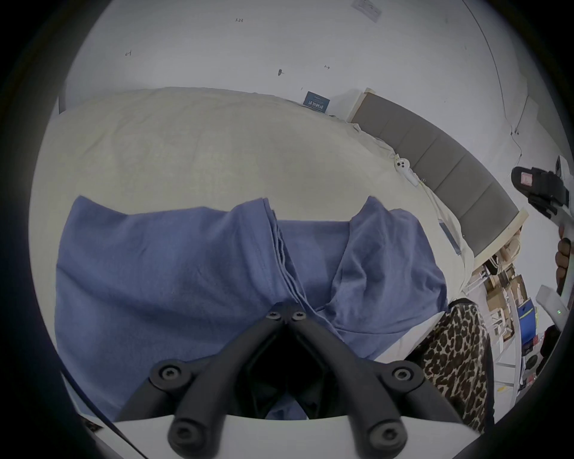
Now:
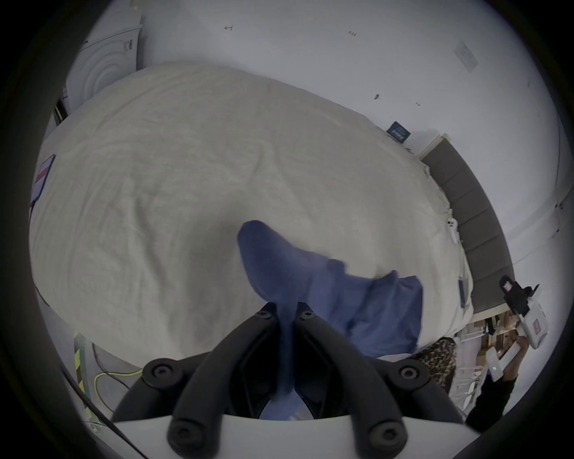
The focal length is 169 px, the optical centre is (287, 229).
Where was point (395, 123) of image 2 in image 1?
[309, 93]
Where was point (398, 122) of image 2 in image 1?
[312, 91]
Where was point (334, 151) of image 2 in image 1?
[203, 111]
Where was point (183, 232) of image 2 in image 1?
out of view
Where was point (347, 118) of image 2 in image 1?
[244, 95]
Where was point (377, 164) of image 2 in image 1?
[272, 116]
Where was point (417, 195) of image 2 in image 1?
[342, 139]
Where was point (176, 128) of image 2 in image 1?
out of view
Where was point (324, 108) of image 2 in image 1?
[216, 92]
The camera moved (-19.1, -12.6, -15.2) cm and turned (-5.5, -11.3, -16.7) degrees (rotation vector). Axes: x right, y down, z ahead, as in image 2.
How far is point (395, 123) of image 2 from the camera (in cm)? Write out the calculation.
Match in image 1: (309, 93)
Lens distortion: too large to triangulate
Depth ≈ 86.7 cm
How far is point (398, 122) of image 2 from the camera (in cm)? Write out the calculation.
Match in image 1: (312, 91)
Lens distortion: too large to triangulate
Depth ≈ 85.6 cm
